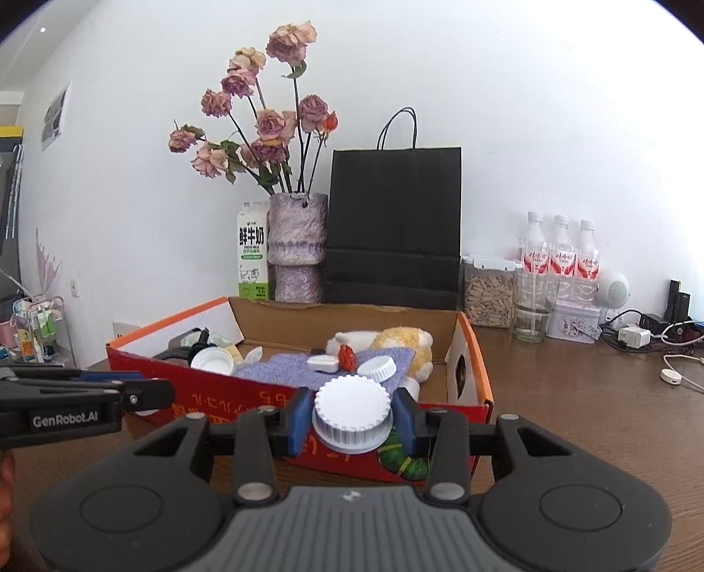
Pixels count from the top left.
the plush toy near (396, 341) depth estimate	29.2 cm.
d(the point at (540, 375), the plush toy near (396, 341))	22.6 cm.
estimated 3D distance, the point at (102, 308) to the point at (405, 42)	143.6 cm.
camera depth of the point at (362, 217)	59.6 cm.
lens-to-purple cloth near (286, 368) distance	29.6 cm.
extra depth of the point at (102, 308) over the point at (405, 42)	54.4 cm.
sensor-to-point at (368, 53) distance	58.2 cm.
